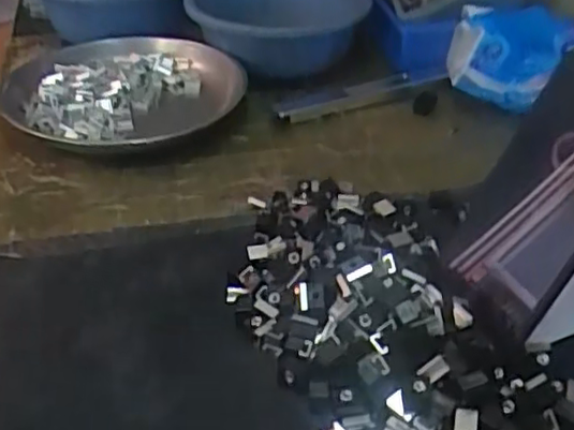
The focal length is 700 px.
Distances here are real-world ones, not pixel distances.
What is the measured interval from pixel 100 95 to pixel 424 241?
38.5 cm

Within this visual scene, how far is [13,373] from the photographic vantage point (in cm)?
42.1

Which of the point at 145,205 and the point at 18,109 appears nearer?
the point at 145,205

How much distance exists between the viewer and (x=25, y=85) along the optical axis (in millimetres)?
703

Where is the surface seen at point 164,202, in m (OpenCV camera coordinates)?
(-0.099, -0.010, 0.568)

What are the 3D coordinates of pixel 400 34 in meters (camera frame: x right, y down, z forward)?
(0.125, -0.197, 0.770)

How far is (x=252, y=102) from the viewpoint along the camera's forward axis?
722 mm

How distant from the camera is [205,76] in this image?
0.749 meters

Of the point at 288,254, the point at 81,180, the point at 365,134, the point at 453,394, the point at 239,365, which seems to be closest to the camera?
the point at 453,394

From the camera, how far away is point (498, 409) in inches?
14.83

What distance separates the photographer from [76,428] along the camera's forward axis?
0.387 meters

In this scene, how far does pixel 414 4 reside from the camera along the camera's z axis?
0.743 meters

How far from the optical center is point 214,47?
0.750m

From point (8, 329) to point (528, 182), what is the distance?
33.4cm

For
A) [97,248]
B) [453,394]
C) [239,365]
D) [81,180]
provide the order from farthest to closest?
[81,180], [97,248], [239,365], [453,394]

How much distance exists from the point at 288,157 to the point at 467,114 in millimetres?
192

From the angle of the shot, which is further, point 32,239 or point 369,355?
point 32,239

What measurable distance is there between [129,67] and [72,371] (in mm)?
428

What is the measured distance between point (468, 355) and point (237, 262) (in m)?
0.171

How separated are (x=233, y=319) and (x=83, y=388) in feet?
0.322

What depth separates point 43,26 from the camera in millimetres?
927

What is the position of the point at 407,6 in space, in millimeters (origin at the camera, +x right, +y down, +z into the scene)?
(128, -221, 747)
